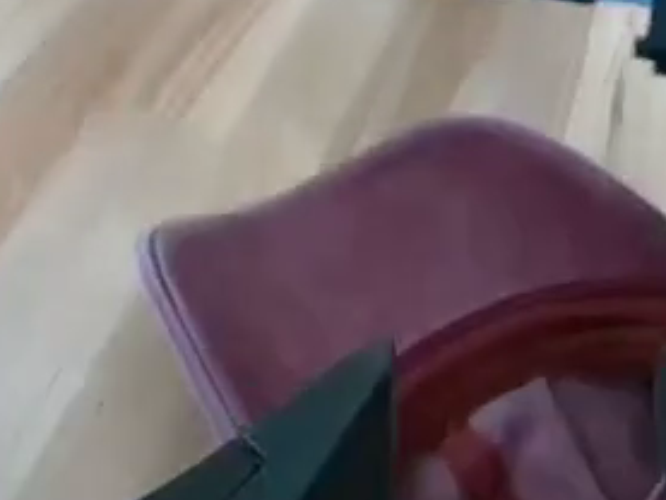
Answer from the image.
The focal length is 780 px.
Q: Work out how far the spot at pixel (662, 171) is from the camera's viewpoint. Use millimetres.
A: 310 mm
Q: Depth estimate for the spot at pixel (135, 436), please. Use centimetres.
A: 23.5 cm
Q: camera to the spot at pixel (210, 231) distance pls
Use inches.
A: 9.8 in
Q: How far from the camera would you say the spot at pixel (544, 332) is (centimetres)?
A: 24.3 cm
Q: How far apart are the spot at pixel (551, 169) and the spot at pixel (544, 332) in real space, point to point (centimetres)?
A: 5.5 cm
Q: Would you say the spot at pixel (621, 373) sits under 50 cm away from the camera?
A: Yes
